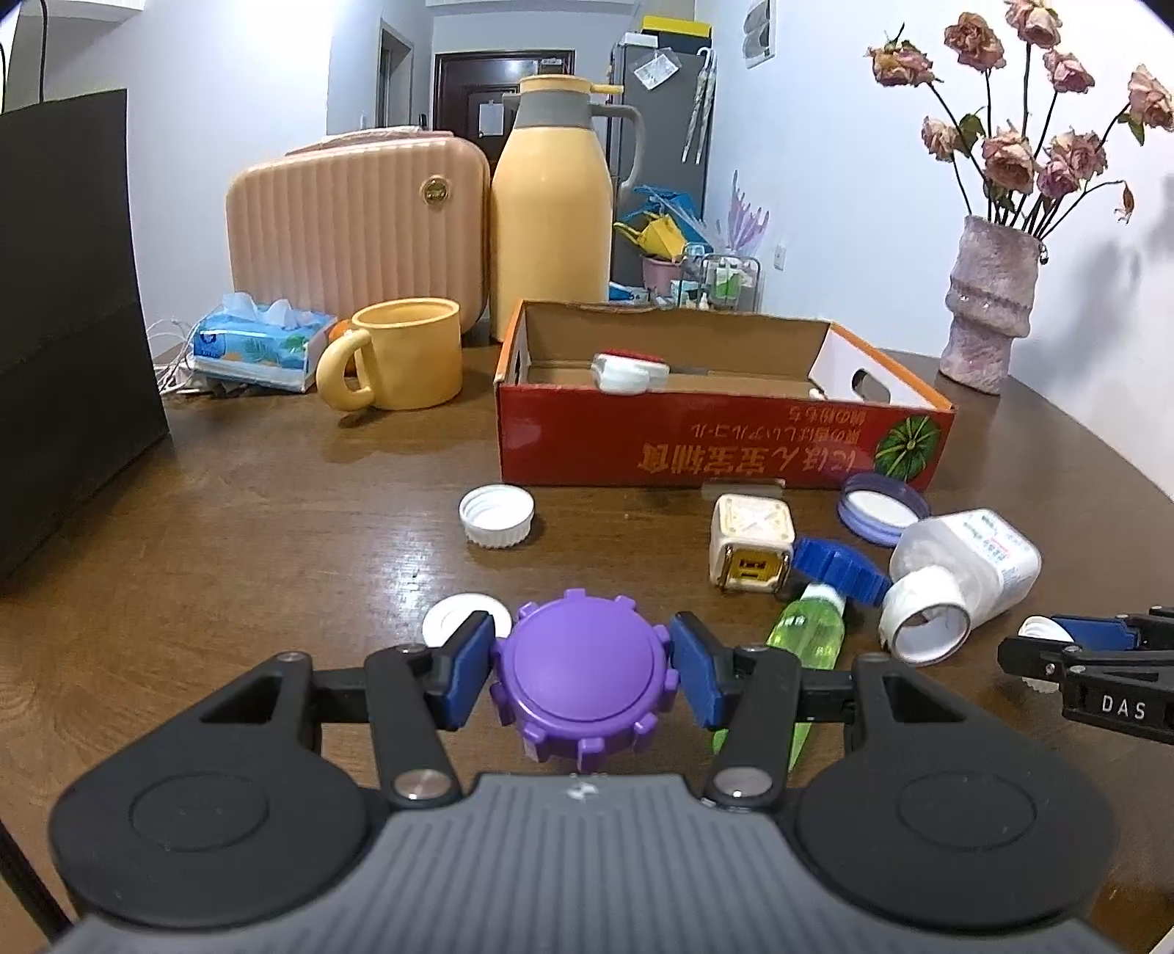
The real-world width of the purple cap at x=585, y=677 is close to 4.4 cm.
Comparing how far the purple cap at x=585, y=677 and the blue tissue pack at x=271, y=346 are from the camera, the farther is the blue tissue pack.
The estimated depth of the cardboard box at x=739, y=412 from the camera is 32.5 cm.
